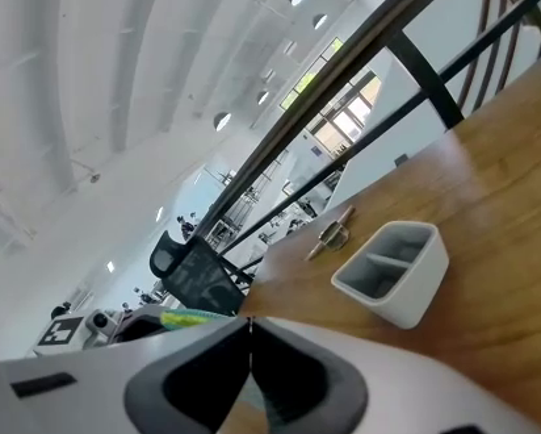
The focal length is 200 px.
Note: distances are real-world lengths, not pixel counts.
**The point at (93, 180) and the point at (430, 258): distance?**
3.82 m

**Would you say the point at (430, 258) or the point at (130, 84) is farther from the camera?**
the point at (130, 84)

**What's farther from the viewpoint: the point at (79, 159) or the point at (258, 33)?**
the point at (258, 33)

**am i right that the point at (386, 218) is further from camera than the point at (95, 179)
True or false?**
false

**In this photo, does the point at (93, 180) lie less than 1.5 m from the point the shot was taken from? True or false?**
false

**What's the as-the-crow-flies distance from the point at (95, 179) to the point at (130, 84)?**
1.80 m

